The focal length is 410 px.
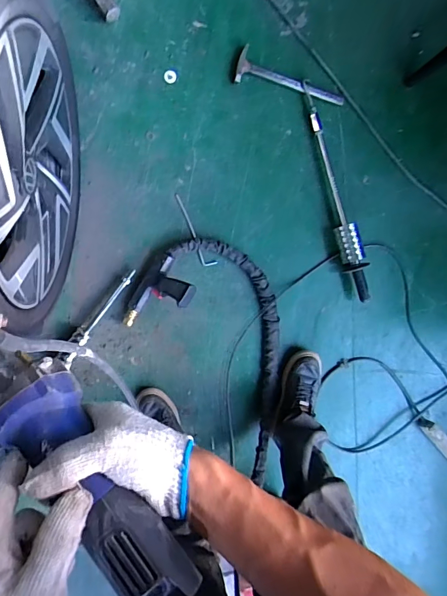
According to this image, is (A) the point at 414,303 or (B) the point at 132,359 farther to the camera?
(A) the point at 414,303

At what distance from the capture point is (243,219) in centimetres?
111.2

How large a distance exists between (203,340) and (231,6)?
2.865 ft

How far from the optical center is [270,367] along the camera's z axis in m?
1.148

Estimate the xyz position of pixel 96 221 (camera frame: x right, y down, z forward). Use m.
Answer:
(-0.326, -0.196, 1.046)

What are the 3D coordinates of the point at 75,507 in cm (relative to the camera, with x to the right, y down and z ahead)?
(-10.9, 15.3, 29.9)

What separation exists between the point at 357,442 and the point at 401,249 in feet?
1.932

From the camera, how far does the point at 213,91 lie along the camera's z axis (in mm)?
1057

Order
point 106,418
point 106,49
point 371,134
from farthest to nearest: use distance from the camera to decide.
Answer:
point 371,134, point 106,49, point 106,418

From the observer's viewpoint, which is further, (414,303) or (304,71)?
(414,303)

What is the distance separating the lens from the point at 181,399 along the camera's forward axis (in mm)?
1134

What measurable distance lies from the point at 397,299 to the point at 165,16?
99.5 cm

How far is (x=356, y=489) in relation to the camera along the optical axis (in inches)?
49.21

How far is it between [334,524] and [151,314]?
65.4cm

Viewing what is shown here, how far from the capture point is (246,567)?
1.037ft

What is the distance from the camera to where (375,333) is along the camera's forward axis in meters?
1.224

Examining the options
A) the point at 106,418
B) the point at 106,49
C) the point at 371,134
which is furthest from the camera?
the point at 371,134

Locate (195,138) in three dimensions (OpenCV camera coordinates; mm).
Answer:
(-73, -420, 1075)

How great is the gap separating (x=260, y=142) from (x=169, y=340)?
58.6cm

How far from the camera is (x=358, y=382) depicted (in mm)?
1224

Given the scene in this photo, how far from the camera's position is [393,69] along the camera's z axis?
3.600ft

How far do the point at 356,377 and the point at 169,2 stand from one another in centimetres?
113.3
